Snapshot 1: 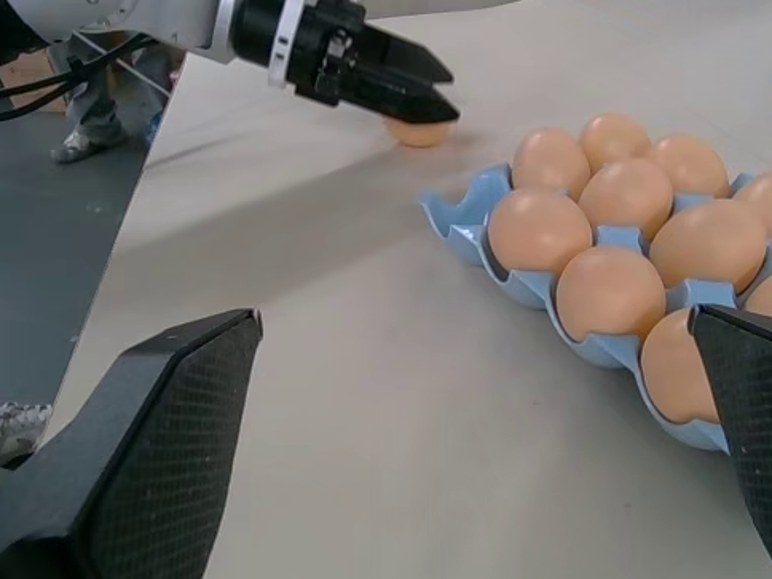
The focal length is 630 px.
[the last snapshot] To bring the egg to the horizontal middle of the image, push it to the left.
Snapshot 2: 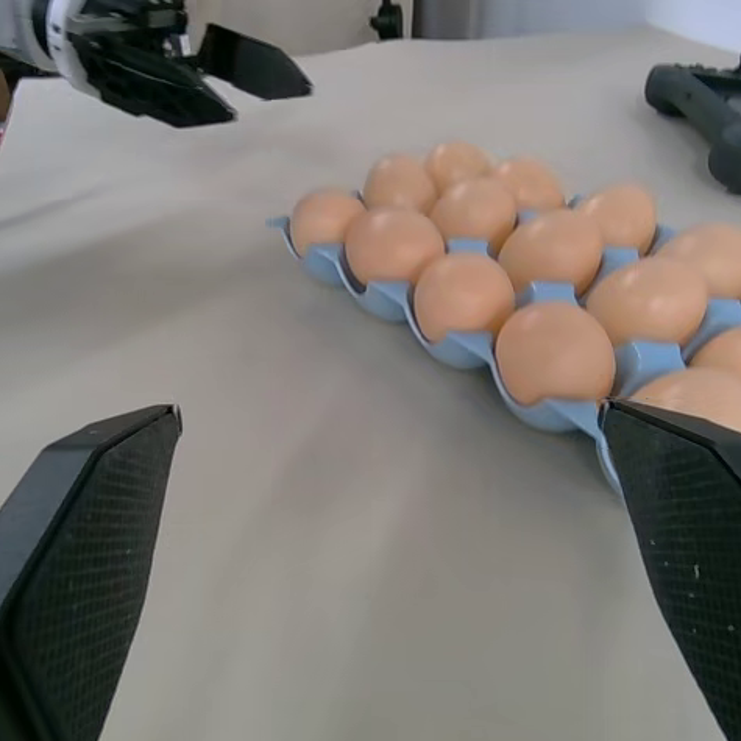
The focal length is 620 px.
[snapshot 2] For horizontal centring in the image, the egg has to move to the left.
